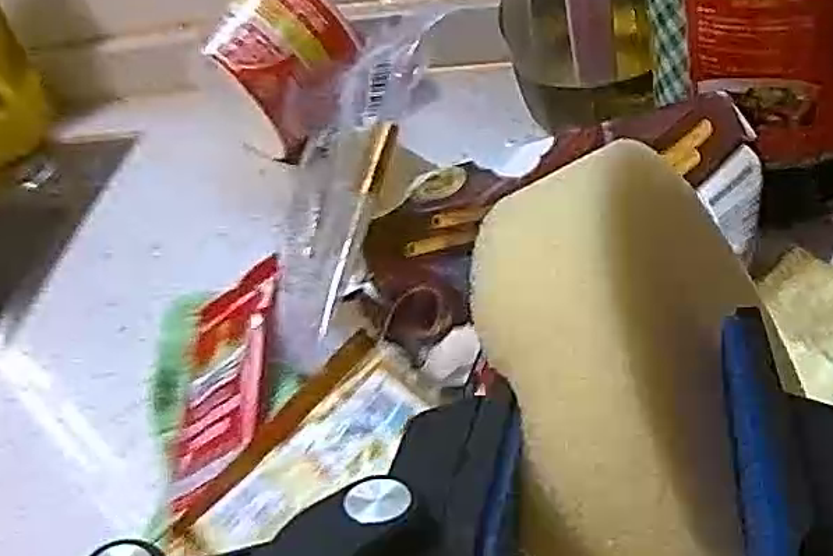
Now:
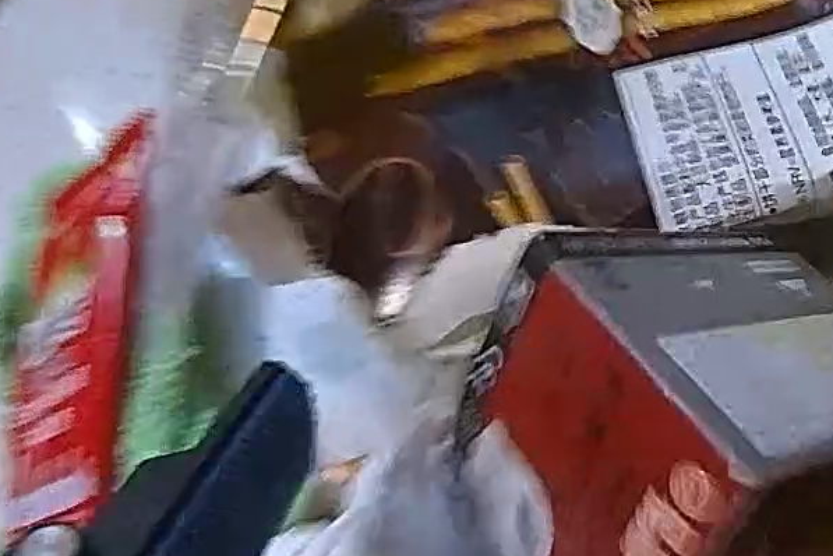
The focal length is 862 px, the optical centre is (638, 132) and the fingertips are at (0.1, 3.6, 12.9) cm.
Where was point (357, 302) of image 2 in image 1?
[403, 357]
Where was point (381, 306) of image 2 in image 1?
[416, 359]
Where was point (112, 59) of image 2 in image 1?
[215, 226]
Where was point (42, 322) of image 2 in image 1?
[203, 377]
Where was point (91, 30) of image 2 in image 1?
[195, 205]
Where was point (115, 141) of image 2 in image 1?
[252, 273]
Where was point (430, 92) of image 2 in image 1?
[442, 254]
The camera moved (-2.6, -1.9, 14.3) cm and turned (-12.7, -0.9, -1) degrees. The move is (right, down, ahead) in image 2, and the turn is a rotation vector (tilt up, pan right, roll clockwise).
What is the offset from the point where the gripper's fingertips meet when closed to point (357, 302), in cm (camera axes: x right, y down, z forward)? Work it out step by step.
Same point in image 1: (403, 357)
Lens distortion: noticeable, but triangulation still works here
Corrected for the turn = (403, 357) rotated by (12.7, 0.9, 1) degrees = (423, 157)
Shift in y = 157 - 302 = -145 px
Pixels from centre = 157 - 132 = 25 px
Depth = (focal length * move down - pixels from centre * move ahead) / shift = (862 * (-1.9) - 25 * 14.3) / (-145) = (-1637.8 - 357.5) / (-145) = -1995.3 / (-145) = 13.8 cm
Right of the camera ~ -4.7 cm
Down from the camera ~ 2.9 cm
From the fingertips = (right, down, depth) - fingertips = (-4.7, 2.9, 13.8) - (0.1, 3.6, 12.9) = (-4.8, -0.7, 0.9) cm
Would closing now pinch that exact spot? maybe
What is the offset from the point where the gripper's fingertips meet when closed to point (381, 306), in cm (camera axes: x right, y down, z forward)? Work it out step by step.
Same point in image 1: (416, 359)
Lens distortion: small
Corrected for the turn = (416, 359) rotated by (12.7, 0.9, 1) degrees = (435, 159)
Shift in y = 159 - 306 = -147 px
Pixels from centre = 159 - 132 = 27 px
Depth = (focal length * move down - pixels from centre * move ahead) / shift = (862 * (-1.9) - 27 * 14.3) / (-147) = (-1637.8 - 386.1) / (-147) = -2023.9 / (-147) = 13.8 cm
Right of the camera ~ -4.3 cm
Down from the camera ~ 2.9 cm
From the fingertips = (right, down, depth) - fingertips = (-4.3, 2.9, 13.8) - (0.1, 3.6, 12.9) = (-4.4, -0.7, 0.9) cm
Would closing now pinch that exact spot? maybe
